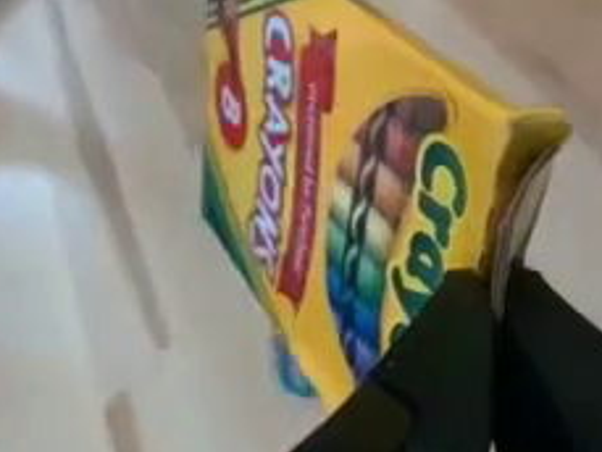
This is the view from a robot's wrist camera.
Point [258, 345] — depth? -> That's 0.337 m.
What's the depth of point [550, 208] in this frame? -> About 0.273 m.
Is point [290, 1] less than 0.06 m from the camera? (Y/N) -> N.
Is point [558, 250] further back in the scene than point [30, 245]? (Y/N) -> N.
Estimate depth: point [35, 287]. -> The depth is 0.455 m.
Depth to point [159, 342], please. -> Its depth is about 0.377 m.
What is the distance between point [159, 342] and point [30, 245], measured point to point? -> My estimate is 0.135 m.
